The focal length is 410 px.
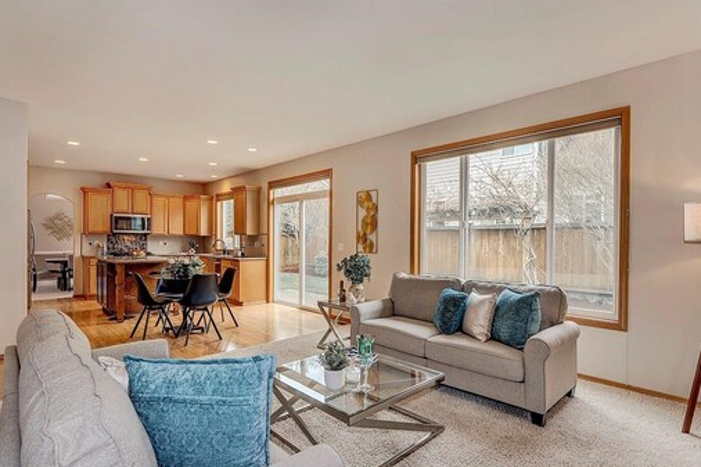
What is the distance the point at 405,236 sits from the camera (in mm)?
5178

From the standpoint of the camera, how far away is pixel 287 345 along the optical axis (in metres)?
4.66

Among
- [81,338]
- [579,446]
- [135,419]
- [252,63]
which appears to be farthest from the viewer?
[252,63]

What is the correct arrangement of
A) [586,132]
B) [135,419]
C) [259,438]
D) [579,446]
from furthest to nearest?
[586,132] > [579,446] > [259,438] > [135,419]

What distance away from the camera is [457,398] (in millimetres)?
3234

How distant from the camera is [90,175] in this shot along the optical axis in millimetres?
8241

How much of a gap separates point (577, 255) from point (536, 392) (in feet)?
5.33

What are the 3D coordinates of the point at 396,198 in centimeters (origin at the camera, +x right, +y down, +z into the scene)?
(59, -45, 529)

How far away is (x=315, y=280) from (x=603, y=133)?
4.60 meters

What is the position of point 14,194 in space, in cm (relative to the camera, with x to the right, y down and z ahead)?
(-345, -40, 403)

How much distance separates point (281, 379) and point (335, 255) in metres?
3.68

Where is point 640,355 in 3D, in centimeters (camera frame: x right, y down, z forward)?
(236, 99, 342)

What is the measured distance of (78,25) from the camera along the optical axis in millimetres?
2555

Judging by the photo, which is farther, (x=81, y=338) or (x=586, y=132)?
(x=586, y=132)

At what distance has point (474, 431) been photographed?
2711mm

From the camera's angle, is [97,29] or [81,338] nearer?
[81,338]

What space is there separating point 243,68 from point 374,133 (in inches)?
96.0

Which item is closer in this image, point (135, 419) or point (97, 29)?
point (135, 419)

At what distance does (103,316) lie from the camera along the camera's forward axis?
6234 mm

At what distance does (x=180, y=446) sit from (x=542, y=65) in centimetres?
356

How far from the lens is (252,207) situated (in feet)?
25.8

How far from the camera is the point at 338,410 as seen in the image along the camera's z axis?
2.14 metres

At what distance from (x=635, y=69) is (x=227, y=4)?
324cm
